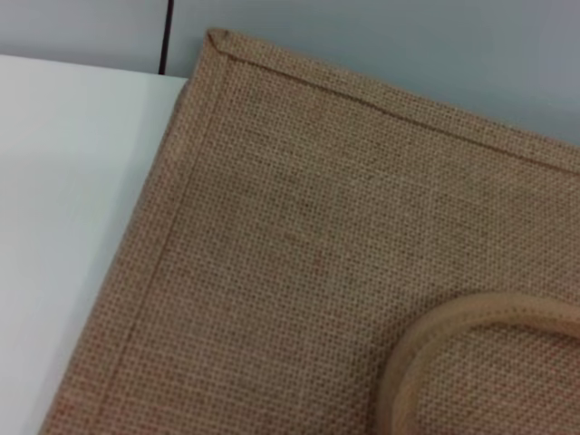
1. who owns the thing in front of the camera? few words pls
Can't tell from the photo.
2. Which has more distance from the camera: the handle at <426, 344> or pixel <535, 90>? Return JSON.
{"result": "pixel <535, 90>"}
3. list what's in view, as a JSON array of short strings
["brown woven burlap bag", "tan curved bag handle", "white surface", "grey background panel"]
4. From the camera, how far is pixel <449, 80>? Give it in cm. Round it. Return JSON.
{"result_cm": 30}
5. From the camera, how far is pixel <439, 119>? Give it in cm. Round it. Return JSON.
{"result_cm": 28}
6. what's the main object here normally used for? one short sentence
It's normally used for carrying things like groceries.
